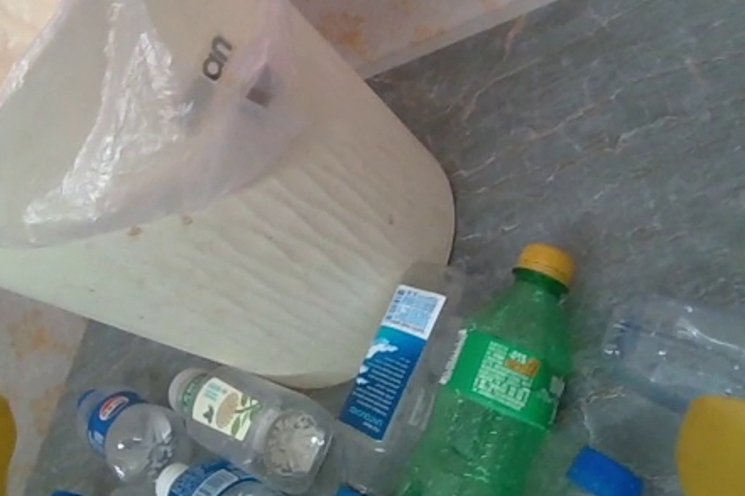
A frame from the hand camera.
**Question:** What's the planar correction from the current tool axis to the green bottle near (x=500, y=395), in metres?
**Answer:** 0.076 metres to the right / 0.168 metres down

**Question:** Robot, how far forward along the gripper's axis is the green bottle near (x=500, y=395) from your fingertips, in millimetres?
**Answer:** 179 millimetres

